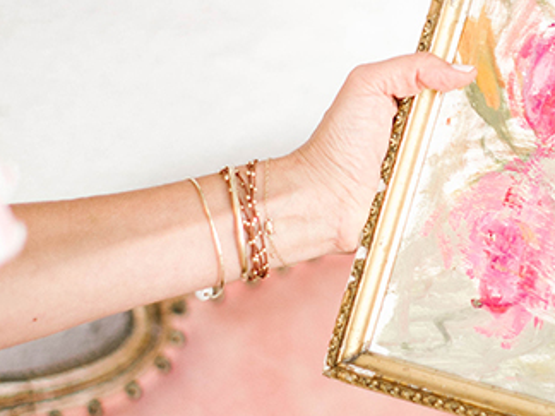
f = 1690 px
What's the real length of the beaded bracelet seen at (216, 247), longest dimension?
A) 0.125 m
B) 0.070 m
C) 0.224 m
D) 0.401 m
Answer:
B
